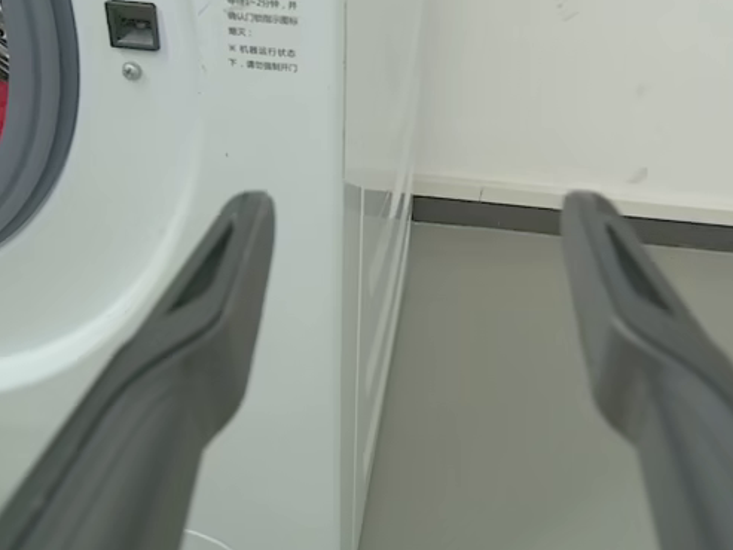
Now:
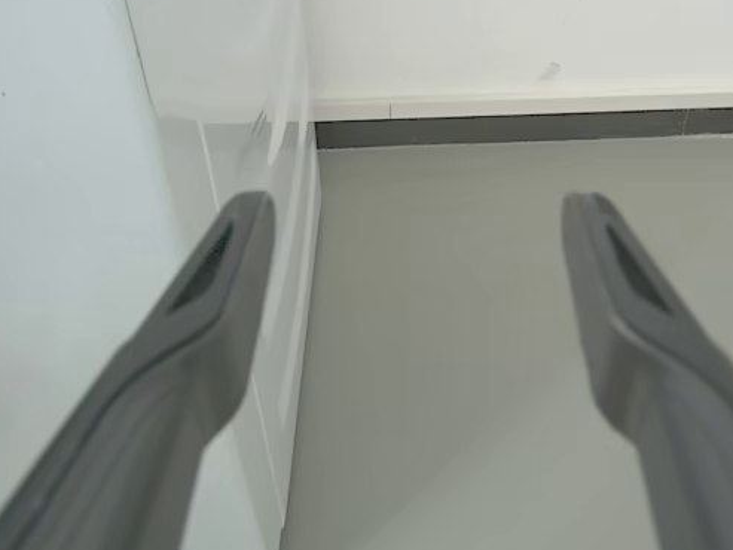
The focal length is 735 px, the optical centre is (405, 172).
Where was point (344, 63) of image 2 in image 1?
[447, 145]
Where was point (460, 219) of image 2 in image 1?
[539, 306]
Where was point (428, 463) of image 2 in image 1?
[493, 540]
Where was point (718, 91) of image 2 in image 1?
out of view
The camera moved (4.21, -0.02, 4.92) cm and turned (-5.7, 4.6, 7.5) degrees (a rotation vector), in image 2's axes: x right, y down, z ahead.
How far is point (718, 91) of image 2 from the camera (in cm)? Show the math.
Same point in image 1: out of view, so can't triangulate
Depth by eye ~ 95.8 cm
